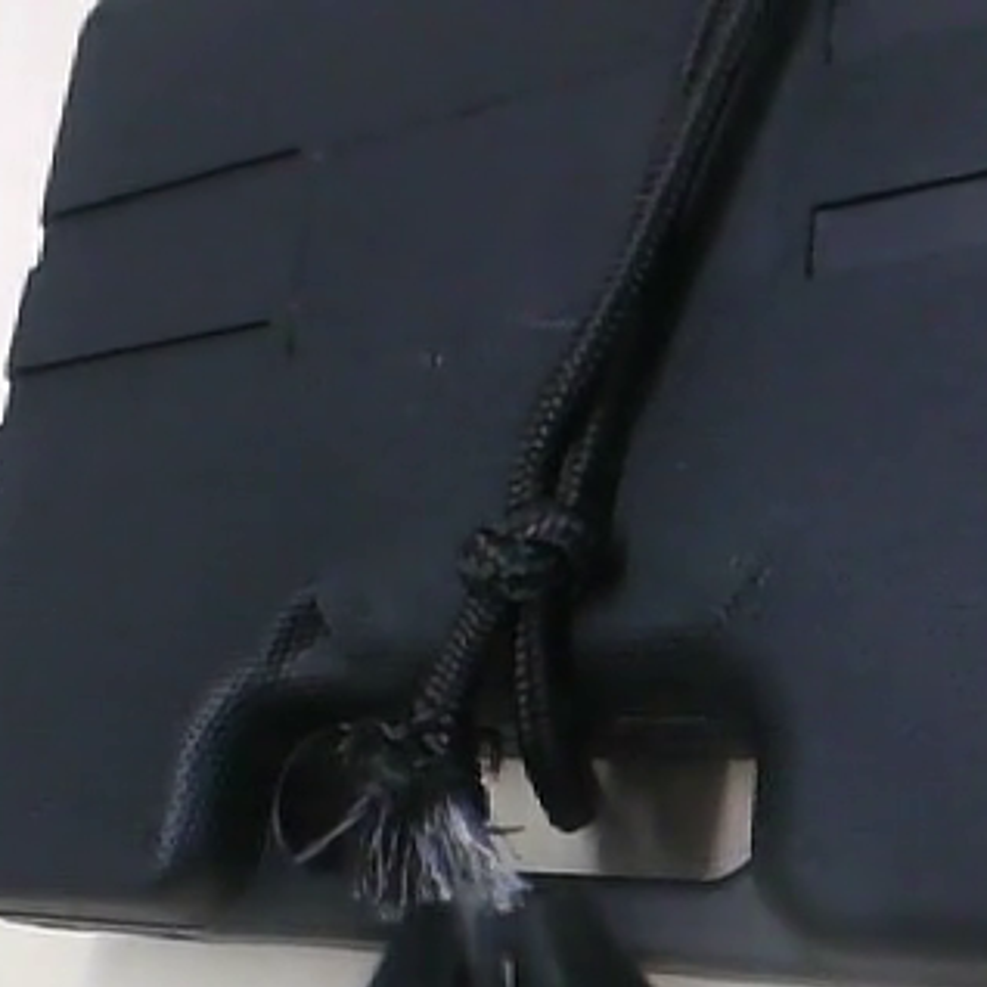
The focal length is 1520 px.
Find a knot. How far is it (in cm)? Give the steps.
Location: (532, 557)
Edges: (460, 573), (595, 537)
Size in pixels = √((595 − 460)² + (573 − 537)²) = 140 px
Actual size ≈ 2.0 cm
Depth = focal length × actual size / size in pixels = 1520 × 2.0 / 140 = 21.7 cm
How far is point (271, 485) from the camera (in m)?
0.28
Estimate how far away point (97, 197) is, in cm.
32.8
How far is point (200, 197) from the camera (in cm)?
31.0
